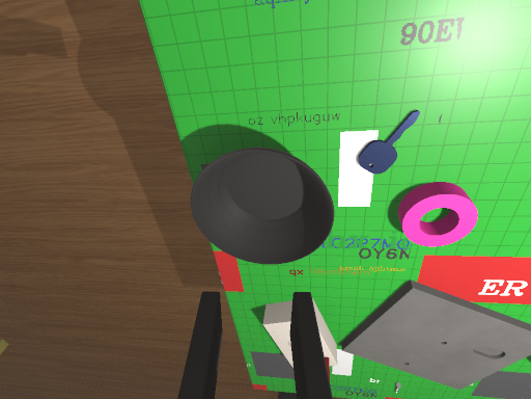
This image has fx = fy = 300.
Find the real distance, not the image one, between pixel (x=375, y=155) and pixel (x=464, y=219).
3.8 inches
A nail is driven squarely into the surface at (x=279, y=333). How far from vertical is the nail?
0 degrees
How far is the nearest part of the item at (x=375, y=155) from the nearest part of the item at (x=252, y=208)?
1.6 inches
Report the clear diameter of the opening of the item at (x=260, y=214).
4.7 inches
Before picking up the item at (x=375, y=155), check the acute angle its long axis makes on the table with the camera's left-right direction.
62 degrees
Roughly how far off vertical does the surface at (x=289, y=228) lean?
35 degrees
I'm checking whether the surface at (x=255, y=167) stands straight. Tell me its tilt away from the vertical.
90 degrees
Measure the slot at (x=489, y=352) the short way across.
0.8 inches
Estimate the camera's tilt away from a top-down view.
37 degrees
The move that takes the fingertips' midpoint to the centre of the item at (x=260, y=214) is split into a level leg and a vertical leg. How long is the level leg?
2.0 inches
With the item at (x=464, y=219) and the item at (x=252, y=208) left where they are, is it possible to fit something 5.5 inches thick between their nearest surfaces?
No
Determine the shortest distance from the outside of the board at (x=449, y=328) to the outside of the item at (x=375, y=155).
5.9 inches
